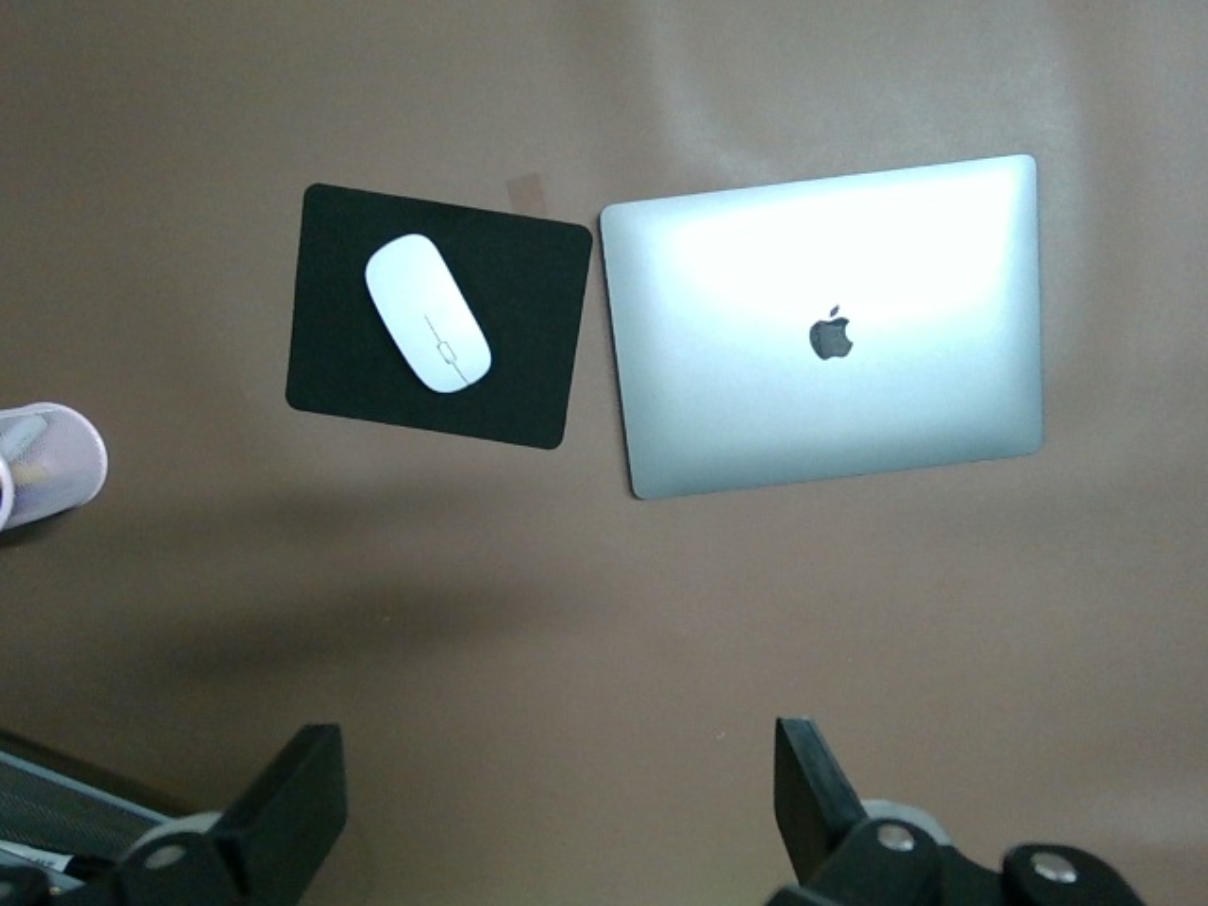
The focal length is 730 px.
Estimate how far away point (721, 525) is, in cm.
55.2
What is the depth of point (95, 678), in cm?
57.9
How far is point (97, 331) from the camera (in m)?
0.533
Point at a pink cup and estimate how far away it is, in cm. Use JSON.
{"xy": [42, 470], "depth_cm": 51.4}
